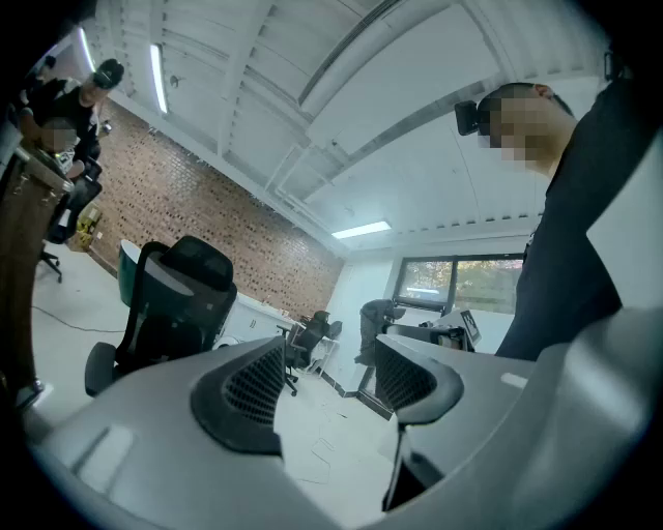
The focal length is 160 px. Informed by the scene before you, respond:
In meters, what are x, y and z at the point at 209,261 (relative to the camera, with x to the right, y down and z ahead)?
(-0.588, -0.009, 0.639)

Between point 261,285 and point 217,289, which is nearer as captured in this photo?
point 217,289

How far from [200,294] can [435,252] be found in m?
3.084

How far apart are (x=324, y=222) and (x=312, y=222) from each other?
39.5 centimetres

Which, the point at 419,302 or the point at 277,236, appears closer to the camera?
the point at 419,302

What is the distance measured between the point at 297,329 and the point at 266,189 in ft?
9.097

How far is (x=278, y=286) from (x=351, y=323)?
155.6 cm

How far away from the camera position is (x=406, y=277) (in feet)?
9.049

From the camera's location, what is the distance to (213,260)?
2.148ft

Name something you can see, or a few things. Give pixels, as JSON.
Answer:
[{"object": "chair", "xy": [171, 301]}]

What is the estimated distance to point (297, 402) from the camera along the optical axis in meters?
1.498

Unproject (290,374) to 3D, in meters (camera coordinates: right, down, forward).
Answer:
(-0.555, 1.476, 1.787)

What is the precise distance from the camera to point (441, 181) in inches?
59.39

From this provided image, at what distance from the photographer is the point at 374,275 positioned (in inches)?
117.34

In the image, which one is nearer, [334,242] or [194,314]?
[194,314]

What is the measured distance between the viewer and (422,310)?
2.270m

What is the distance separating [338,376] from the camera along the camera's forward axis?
2337 mm

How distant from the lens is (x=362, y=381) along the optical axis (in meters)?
2.244
